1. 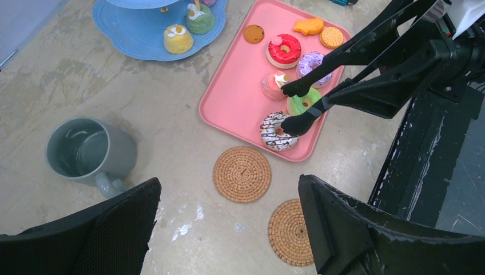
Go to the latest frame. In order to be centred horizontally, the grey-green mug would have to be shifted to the right.
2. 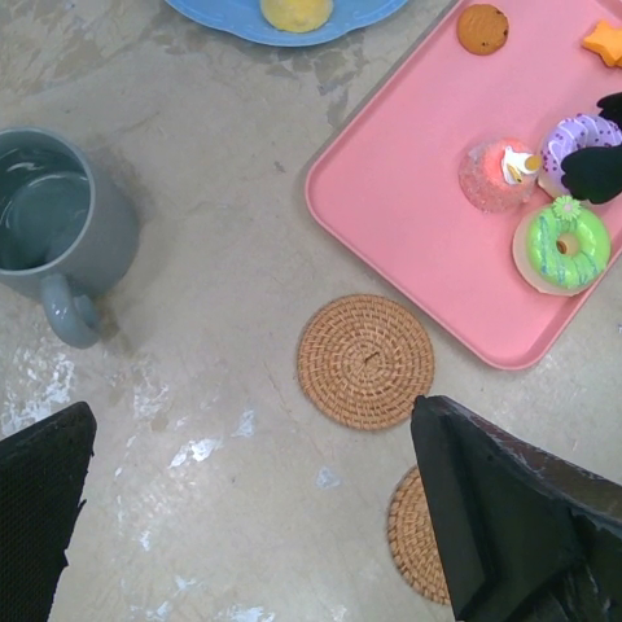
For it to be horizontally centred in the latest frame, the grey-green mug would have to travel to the right.
